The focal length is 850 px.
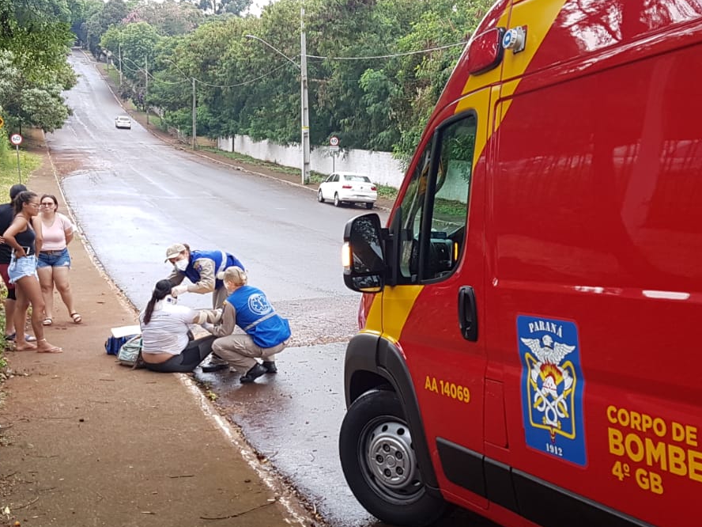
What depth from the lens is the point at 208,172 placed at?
4279 centimetres

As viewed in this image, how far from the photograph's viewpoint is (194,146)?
207ft

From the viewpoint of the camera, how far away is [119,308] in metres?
11.1

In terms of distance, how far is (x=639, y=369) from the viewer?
2.73 metres

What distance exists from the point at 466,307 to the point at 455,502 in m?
0.97

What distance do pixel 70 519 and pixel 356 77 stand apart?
121ft

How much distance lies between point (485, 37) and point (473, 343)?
1.31m

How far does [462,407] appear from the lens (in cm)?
368

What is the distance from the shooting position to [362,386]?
15.7 feet

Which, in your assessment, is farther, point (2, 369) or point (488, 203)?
point (2, 369)

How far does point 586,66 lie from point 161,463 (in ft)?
12.5

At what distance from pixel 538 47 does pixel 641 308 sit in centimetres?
116

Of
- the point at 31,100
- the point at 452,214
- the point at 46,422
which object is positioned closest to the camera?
the point at 452,214

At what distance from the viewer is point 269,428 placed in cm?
637

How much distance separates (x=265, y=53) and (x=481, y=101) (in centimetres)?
4682

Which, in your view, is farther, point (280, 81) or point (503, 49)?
point (280, 81)

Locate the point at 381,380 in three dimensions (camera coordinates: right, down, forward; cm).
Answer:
(17, 63, 460)

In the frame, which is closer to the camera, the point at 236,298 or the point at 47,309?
the point at 236,298

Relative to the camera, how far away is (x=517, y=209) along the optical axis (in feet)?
10.9

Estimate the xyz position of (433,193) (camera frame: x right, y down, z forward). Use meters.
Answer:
(0.38, -0.32, 3.92)

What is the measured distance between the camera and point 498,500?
140 inches

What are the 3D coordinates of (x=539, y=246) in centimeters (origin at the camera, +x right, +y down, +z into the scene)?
(71, -6, 317)

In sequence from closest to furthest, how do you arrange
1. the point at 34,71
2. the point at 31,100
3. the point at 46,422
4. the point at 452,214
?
the point at 452,214 < the point at 46,422 < the point at 34,71 < the point at 31,100
